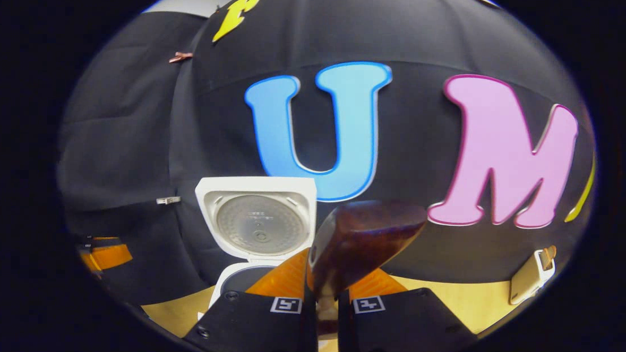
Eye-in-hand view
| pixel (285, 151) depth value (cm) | 36 |
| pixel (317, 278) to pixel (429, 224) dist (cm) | 31 |
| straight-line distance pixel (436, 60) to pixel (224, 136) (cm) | 47 |
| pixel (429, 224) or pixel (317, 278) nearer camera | pixel (317, 278) |
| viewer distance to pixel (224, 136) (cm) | 40 |
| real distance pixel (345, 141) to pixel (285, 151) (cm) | 13 |
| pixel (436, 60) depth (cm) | 17 |
